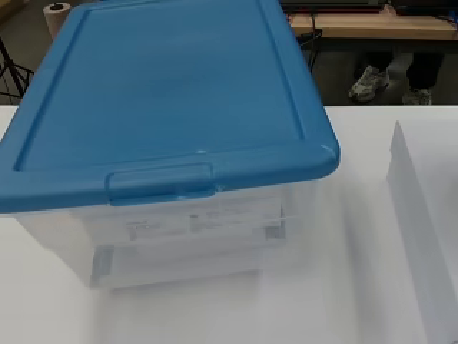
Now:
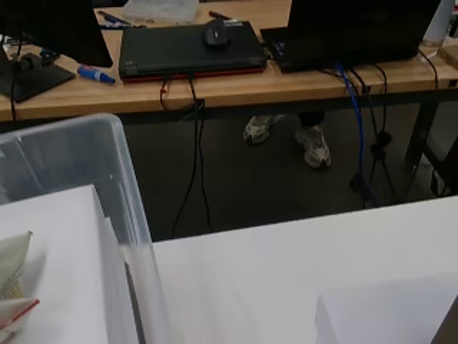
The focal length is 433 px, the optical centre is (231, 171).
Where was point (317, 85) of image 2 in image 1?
[429, 26]
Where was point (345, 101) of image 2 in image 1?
[455, 43]
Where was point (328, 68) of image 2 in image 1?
[442, 14]
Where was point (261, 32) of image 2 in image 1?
out of view
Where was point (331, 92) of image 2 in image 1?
[441, 34]
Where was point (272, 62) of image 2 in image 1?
[389, 6]
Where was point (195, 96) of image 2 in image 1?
[314, 26]
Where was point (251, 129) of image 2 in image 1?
[357, 88]
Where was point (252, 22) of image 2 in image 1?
out of view
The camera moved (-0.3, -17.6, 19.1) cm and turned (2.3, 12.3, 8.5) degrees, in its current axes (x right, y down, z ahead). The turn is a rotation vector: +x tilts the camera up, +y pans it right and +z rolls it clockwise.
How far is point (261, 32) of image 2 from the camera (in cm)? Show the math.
Match in image 1: out of view, so can't triangulate
Depth by eye ≈ 124.0 cm
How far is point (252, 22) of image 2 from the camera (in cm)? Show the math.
Match in image 1: out of view, so can't triangulate
Depth by eye ≈ 134.3 cm
